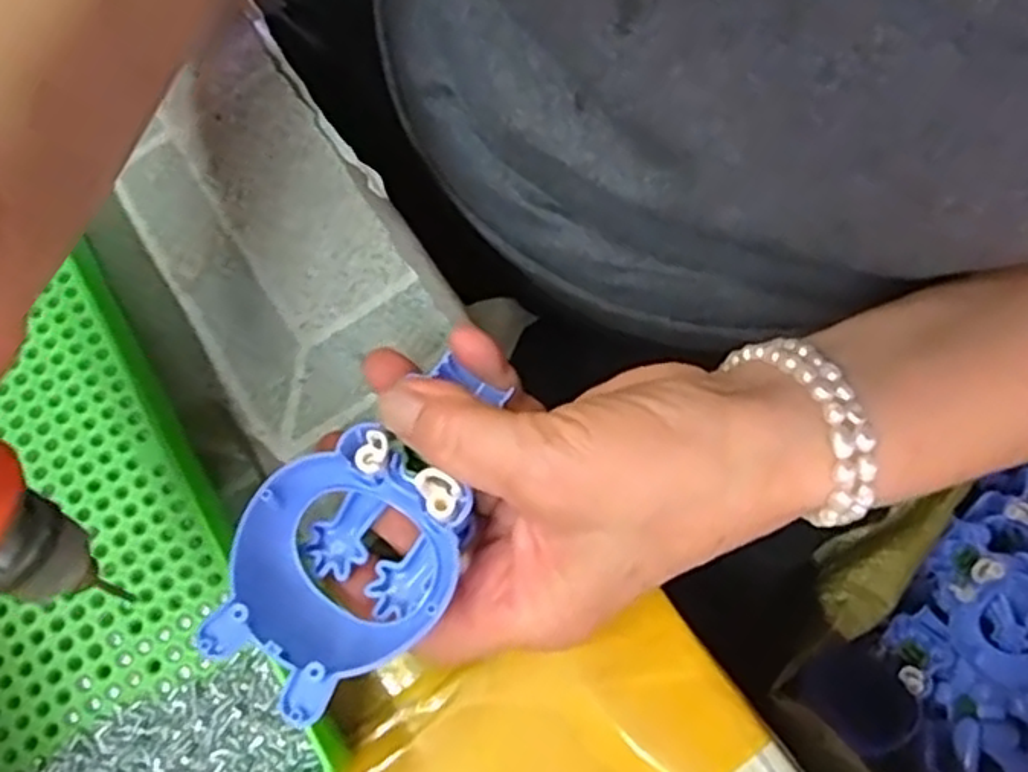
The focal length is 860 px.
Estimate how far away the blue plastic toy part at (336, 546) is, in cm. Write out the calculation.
Edges: (465, 488), (283, 719)
True span: about 8.4 cm
Span in pixels = sqrt((465 - 283)^2 + (719 - 488)^2) = 294 px
Distance = focal length * true span / span in pixels = 860 * 8.4 / 294 = 24.6 cm
